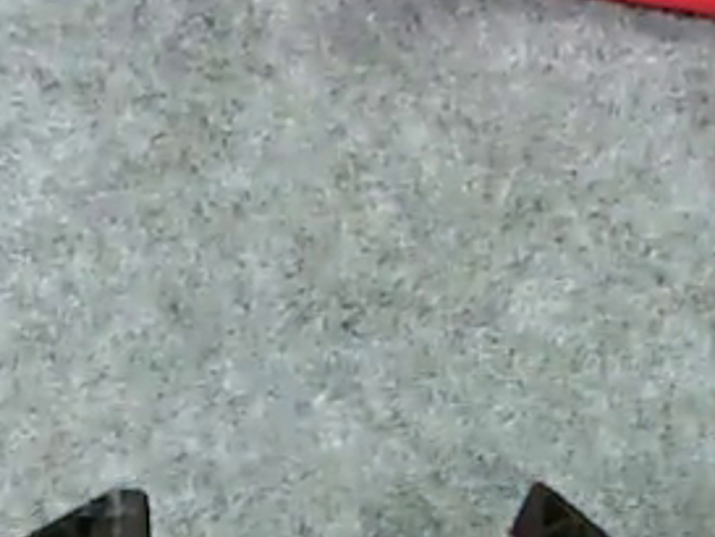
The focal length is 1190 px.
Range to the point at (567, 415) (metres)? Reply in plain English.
That's 0.187 meters.
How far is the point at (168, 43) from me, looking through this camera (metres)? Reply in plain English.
Depth: 0.186 meters.
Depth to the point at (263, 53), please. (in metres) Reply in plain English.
It's about 0.187 meters away.
